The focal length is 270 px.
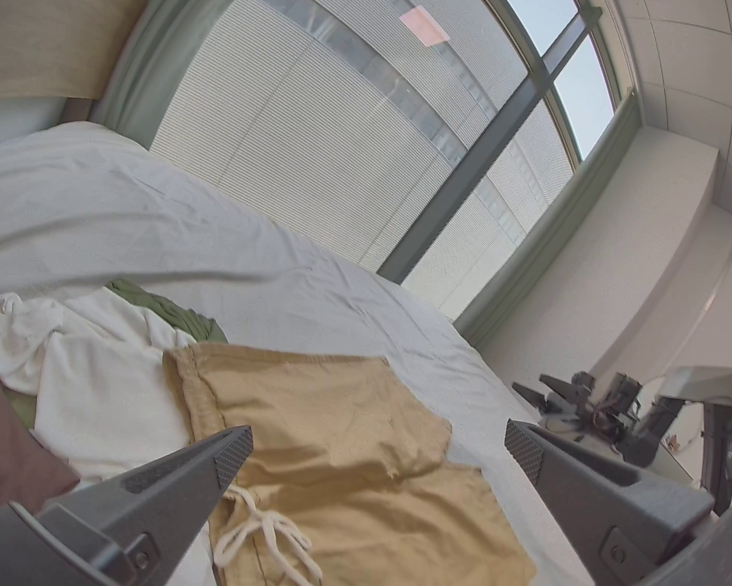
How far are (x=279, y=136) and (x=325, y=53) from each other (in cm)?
42.0

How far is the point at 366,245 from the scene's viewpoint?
1509mm

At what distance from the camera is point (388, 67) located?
102.3 centimetres

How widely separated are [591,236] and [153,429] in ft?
8.411

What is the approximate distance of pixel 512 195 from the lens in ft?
5.198

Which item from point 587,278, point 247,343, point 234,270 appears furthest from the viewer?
point 587,278

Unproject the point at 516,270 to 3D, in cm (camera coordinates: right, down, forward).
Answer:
(108.3, -16.5, 177.2)

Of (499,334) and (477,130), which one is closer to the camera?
(477,130)

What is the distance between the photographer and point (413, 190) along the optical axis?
1.438 m

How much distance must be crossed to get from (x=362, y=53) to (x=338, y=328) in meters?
1.203

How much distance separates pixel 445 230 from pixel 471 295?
0.646m

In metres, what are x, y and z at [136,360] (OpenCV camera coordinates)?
(-0.209, 0.061, 0.195)

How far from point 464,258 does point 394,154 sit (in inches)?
32.53

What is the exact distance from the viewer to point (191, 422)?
0.191 meters

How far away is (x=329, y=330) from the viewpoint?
587 millimetres

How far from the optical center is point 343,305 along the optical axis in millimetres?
764

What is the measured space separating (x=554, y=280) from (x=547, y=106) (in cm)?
128.4

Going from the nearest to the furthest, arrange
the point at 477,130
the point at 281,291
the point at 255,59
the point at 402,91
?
the point at 281,291
the point at 255,59
the point at 402,91
the point at 477,130

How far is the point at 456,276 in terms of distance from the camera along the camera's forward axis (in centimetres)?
176.7

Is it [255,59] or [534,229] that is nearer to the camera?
[255,59]

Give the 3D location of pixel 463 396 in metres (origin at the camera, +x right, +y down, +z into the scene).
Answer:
(0.294, 0.313, 0.748)

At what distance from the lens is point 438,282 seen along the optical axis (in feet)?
5.694

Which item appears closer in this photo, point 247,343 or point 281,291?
point 247,343
